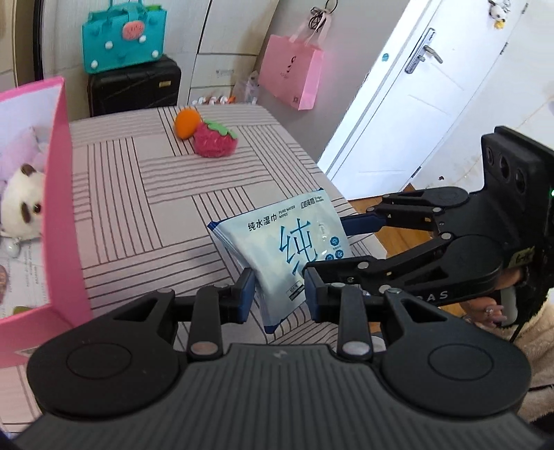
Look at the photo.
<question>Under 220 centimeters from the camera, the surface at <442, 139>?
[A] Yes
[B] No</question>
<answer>A</answer>
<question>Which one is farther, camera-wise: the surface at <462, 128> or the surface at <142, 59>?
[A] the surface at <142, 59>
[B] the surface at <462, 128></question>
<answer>B</answer>
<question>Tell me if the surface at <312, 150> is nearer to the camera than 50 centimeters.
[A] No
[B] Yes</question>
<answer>A</answer>
